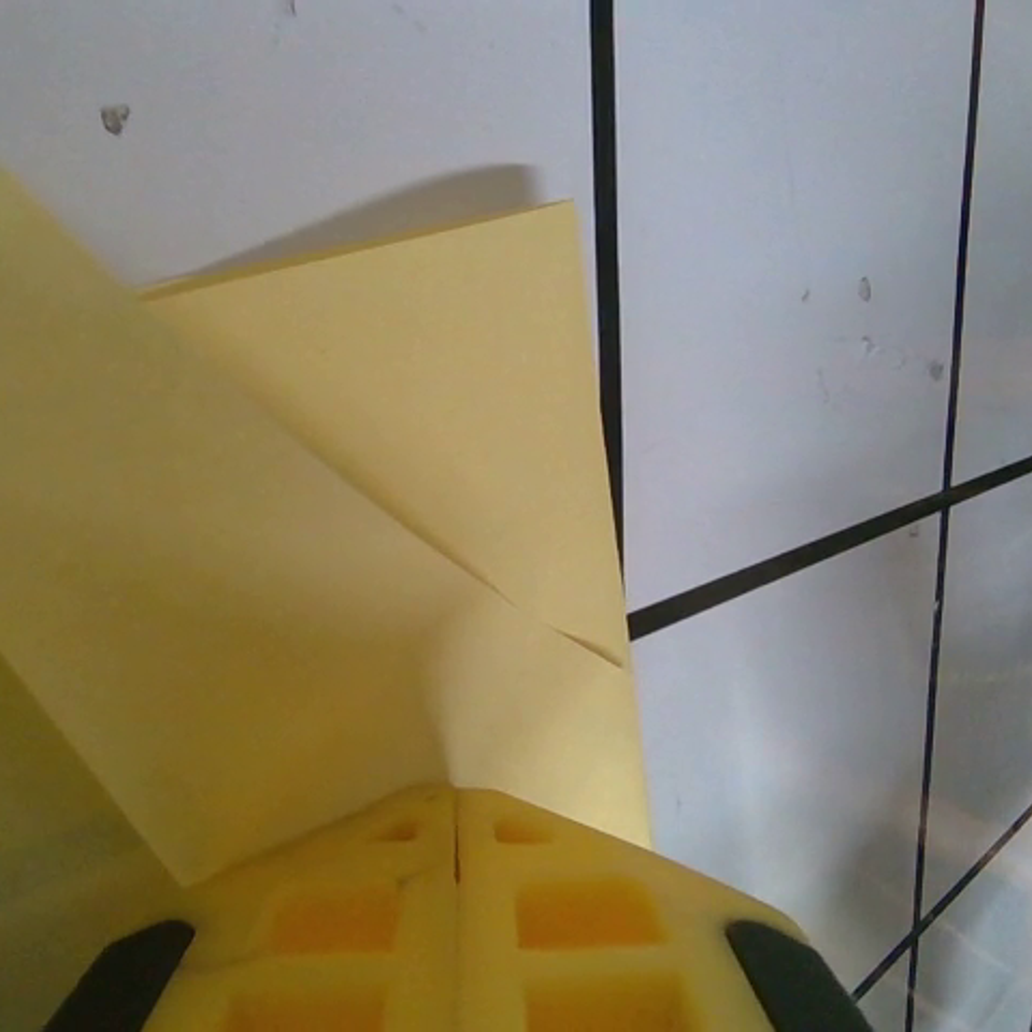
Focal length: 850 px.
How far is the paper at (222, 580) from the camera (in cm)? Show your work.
Actual size ~ 4.8 cm
Edges: (52, 715), (459, 394)
Size in pixels = sqrt((459 - 52)**2 + (715 - 394)**2) = 518 px
Distance = focal length * actual size / size in pixels = 850 * 4.8 / 518 = 7.9 cm
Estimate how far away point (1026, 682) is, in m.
0.214
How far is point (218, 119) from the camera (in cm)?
6.9
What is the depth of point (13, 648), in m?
0.065
